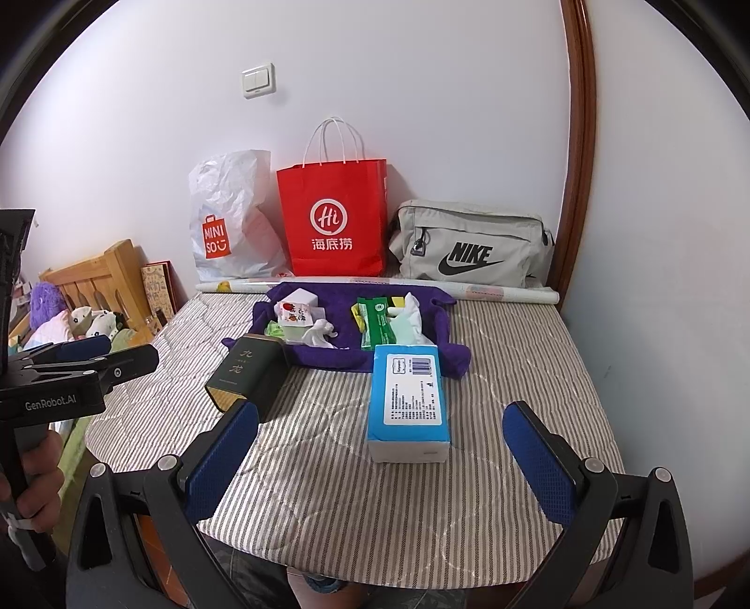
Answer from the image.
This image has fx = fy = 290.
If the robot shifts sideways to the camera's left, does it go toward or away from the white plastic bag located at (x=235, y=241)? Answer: Toward.
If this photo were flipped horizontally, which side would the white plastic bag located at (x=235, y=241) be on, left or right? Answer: Right.
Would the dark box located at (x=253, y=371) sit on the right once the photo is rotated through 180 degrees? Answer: Yes.
